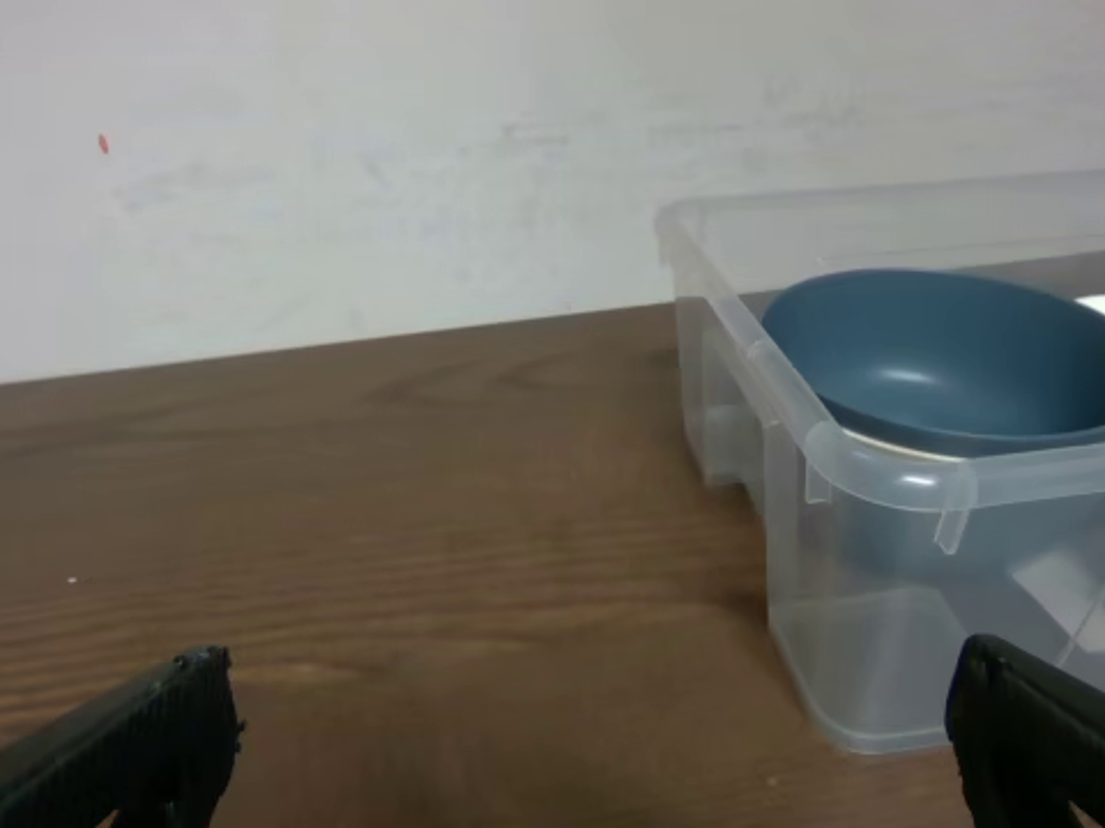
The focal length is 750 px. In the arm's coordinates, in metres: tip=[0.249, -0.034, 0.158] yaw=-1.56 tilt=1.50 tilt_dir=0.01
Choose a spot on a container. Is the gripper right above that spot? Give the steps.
Container: at (1039, 548)
Spot straight below the gripper: below the picture
Error right in the picture ≈ 0.130 m
Error up in the picture ≈ 0.098 m
Picture right, in the arm's axes = (cos(yaw), sin(yaw)) = (cos(-1.56), sin(-1.56)) = (0.011, -1.000)
Picture up, in the arm's axes = (-sin(yaw), cos(yaw)) = (1.000, 0.011)
Move = error right × picture right + error up × picture up = 0.130 × (0.011, -1.000) + 0.098 × (1.000, 0.011) = (0.099, -0.129) m
New position = tip + move = (0.249, -0.034) + (0.099, -0.129) = (0.348, -0.163) m
Distance to move = √(0.099² + (-0.129)²) = 0.163 m
Lined up (within 0.02 m)? 0.163 ≥ 0.02, so no
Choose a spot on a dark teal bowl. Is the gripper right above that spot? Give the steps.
Dark teal bowl: at (956, 364)
Spot straight below the gripper: below the picture
Error right in the picture ≈ 0.202 m
Error up in the picture ≈ 0.294 m
Picture right, in the arm's axes = (cos(yaw), sin(yaw)) = (cos(-1.56), sin(-1.56)) = (0.011, -1.000)
Picture up, in the arm's axes = (-sin(yaw), cos(yaw)) = (1.000, 0.011)
Move = error right × picture right + error up × picture up = 0.202 × (0.011, -1.000) + 0.294 × (1.000, 0.011) = (0.296, -0.199) m
New position = tip + move = (0.249, -0.034) + (0.296, -0.199) = (0.545, -0.233) m
Distance to move = √(0.296² + (-0.199)²) = 0.357 m
Lined up (within 0.02 m)? 0.357 ≥ 0.02, so no
